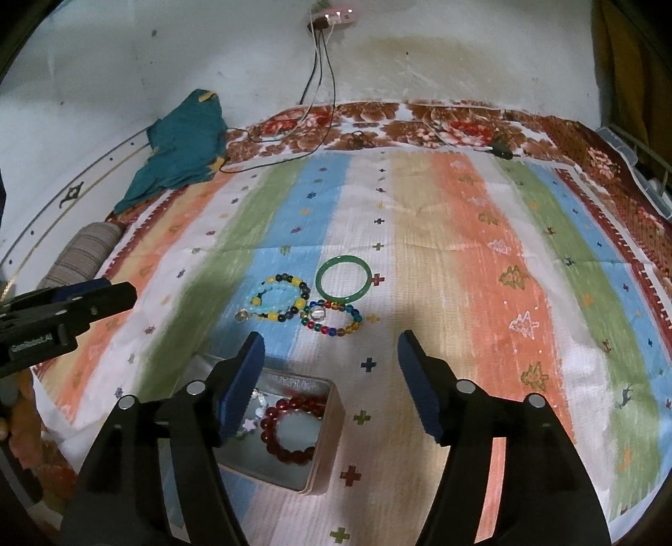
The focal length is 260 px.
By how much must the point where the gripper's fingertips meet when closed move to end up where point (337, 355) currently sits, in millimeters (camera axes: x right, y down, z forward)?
(0, 48, 133)

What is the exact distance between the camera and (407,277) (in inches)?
12.49

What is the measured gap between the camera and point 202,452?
47mm

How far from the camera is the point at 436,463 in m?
0.16

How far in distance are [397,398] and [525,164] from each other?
2.267ft

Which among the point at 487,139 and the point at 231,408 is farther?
the point at 487,139

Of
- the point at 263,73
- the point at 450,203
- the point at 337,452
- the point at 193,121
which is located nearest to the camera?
the point at 337,452

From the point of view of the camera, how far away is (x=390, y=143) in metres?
0.65

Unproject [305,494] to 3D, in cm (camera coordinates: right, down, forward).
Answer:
(-1.9, 14.1, 12.0)

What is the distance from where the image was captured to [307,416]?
8.51 inches

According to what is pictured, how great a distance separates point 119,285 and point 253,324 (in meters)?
0.20

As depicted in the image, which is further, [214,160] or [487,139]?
[214,160]

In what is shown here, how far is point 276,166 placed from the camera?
0.66 m

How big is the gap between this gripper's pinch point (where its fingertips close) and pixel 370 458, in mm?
133

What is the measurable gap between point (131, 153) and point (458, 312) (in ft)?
4.40

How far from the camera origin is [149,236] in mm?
527

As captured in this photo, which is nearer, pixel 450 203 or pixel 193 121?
pixel 450 203

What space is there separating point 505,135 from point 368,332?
772mm

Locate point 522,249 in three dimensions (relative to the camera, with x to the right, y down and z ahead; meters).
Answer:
(0.284, -0.038, 0.317)

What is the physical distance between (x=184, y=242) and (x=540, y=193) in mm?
780

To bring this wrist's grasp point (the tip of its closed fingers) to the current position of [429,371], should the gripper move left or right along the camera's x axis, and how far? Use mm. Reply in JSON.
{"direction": "right", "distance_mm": 32}

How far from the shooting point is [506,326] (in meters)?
0.25

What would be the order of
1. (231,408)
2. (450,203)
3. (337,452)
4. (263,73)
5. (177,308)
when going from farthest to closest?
(263,73) → (450,203) → (177,308) → (337,452) → (231,408)

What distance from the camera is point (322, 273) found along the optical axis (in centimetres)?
34.8

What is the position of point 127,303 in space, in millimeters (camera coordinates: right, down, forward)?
(-136, 19, 127)

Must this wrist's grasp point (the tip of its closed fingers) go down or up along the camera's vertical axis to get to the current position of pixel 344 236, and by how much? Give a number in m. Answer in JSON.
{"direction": "up", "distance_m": 0.095}

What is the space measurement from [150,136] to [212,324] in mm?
1178
